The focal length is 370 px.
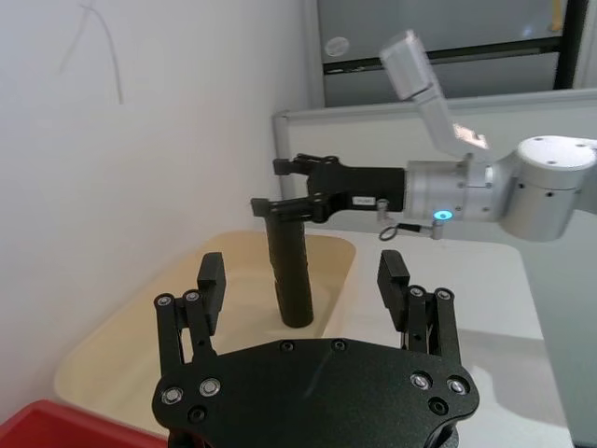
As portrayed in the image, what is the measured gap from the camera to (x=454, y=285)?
0.56 meters

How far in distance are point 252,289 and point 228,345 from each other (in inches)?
4.94

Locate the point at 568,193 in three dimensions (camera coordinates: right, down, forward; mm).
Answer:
(241, -31, 326)

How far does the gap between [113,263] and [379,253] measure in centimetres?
43.1

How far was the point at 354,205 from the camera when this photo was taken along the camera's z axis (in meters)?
0.40

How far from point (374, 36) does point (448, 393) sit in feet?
3.49

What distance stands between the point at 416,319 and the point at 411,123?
743mm

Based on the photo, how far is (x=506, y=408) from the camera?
0.37m

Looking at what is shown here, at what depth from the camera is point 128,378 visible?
43.1cm

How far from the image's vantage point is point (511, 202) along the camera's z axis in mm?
361

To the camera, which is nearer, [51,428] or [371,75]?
[51,428]

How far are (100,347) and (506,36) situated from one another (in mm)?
1069

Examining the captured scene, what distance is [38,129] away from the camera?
1.243 ft

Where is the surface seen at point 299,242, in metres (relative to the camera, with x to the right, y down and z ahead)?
(0.001, 0.017, 0.441)

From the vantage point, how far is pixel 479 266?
23.66 inches

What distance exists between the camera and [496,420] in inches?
14.10

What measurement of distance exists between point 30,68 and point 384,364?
17.47 inches

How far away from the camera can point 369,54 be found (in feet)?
3.31

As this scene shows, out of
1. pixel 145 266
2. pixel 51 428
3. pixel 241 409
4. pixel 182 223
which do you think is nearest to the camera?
pixel 241 409

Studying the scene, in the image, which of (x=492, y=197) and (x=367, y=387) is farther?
(x=492, y=197)

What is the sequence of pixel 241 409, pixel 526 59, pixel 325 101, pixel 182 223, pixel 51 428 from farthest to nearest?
pixel 325 101 > pixel 526 59 > pixel 182 223 > pixel 51 428 > pixel 241 409

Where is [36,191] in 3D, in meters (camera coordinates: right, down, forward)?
(-0.275, -0.038, 0.381)

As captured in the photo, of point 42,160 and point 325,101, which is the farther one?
point 325,101
